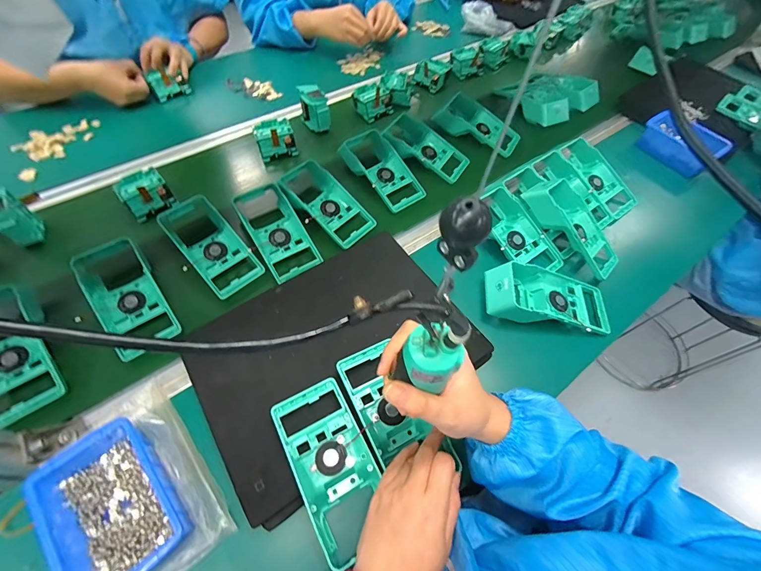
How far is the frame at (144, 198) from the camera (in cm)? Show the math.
Endpoints: (123, 204), (164, 179)
True size ≈ 8.5 cm
Apparent size = √((164 - 123)² + (204 - 179)²) = 48 px
Focal length ≈ 340 px
Distance from the camera = focal length · true size / apparent size = 340 · 8.5 / 48 = 60.2 cm
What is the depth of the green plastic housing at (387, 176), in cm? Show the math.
Endpoints: (354, 136), (409, 206)
True size ≈ 16.9 cm
Apparent size = √((409 - 354)² + (206 - 136)²) = 89 px
Distance from the camera = focal length · true size / apparent size = 340 · 16.9 / 89 = 64.6 cm
